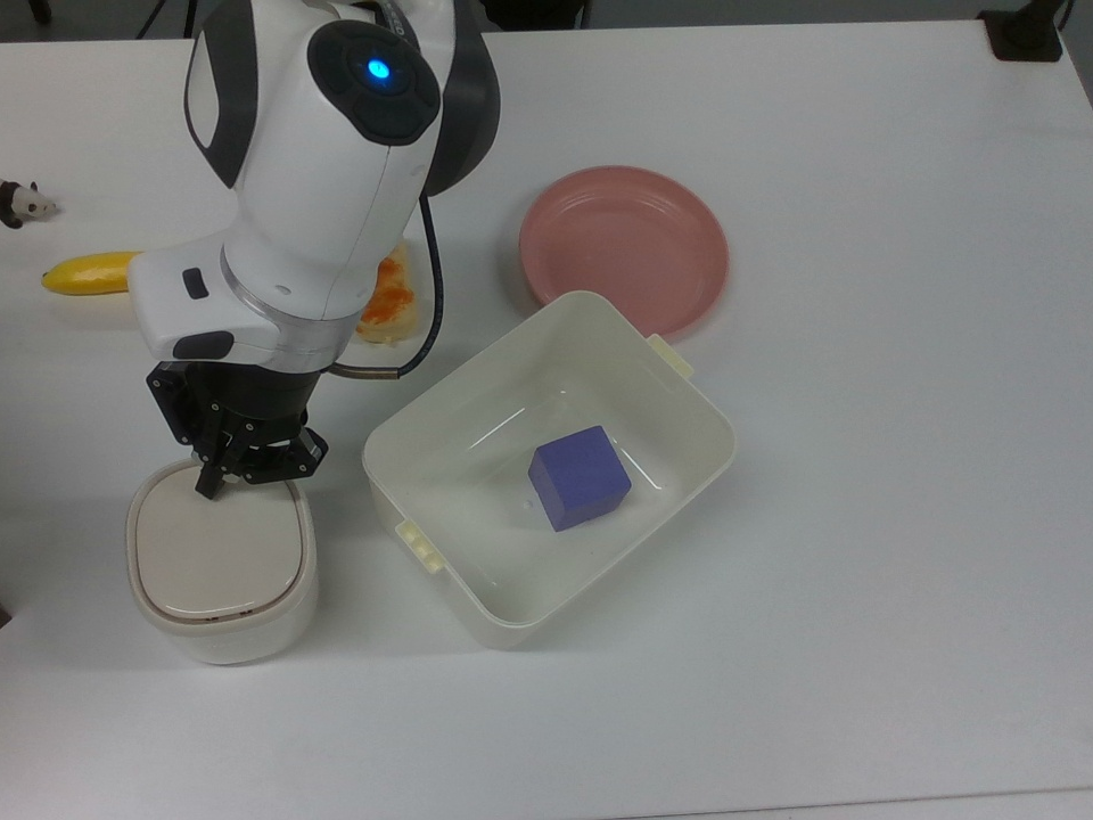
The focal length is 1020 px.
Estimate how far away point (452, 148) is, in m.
0.588
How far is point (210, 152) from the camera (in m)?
0.536
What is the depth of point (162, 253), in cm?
56.0
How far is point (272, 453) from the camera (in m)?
0.697
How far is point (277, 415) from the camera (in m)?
0.619
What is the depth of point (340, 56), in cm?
46.7
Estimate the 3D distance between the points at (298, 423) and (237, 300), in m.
0.133
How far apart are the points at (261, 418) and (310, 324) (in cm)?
9.6
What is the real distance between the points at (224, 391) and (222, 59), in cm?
18.9
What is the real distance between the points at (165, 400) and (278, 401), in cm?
10.3
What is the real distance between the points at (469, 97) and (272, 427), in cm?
23.7
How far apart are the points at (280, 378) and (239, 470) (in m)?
0.130
